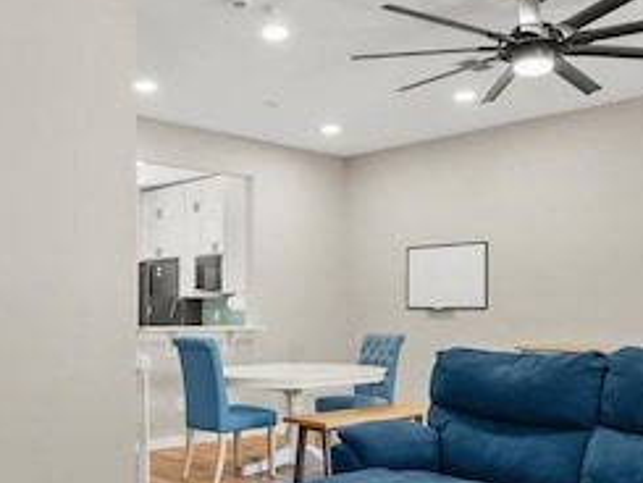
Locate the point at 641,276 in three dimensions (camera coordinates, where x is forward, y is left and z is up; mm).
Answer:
(5836, -2411, -302)

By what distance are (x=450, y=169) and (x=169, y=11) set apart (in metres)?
3.58

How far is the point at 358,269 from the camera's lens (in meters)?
7.72

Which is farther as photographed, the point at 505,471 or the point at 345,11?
the point at 345,11

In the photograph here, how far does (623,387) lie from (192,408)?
2761mm

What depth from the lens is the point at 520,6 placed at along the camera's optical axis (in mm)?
3361

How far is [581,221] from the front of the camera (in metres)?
6.21

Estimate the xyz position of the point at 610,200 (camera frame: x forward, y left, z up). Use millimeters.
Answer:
(6057, -2231, 278)

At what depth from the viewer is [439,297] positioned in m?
7.02

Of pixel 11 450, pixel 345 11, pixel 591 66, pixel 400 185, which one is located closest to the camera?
pixel 11 450

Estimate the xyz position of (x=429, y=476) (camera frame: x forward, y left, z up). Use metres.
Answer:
(2.93, -0.43, -0.94)

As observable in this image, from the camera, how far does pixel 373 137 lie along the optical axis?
7.12 m

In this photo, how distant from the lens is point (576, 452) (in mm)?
2863

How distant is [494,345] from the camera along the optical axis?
262 inches

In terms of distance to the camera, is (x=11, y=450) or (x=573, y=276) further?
(x=573, y=276)

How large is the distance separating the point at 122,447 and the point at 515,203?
441 cm

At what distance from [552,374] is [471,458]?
48 cm

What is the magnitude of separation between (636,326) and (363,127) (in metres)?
2.76

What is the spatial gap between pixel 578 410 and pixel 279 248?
4445 millimetres

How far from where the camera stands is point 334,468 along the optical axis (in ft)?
10.3

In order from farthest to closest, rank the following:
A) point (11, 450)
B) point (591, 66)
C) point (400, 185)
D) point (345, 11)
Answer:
point (400, 185)
point (591, 66)
point (345, 11)
point (11, 450)

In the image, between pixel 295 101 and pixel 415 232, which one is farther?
pixel 415 232

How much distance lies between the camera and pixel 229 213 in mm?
7169
